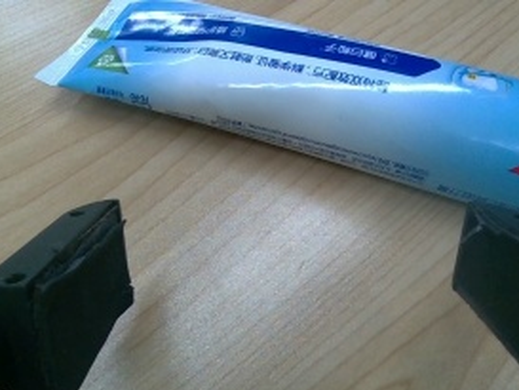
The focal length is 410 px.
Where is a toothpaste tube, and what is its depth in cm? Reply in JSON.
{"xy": [472, 134], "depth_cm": 11.1}
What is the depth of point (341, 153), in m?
0.12
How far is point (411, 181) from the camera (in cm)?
12.5
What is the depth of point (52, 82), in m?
0.14
